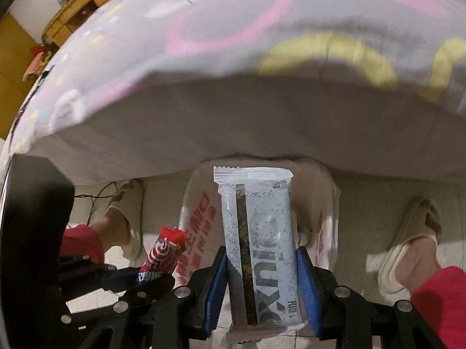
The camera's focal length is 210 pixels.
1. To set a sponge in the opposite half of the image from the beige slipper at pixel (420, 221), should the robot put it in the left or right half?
Left
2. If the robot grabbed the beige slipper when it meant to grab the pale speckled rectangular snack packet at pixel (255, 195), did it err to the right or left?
Right
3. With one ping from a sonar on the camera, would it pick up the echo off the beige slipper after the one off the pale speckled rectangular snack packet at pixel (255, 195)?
Yes
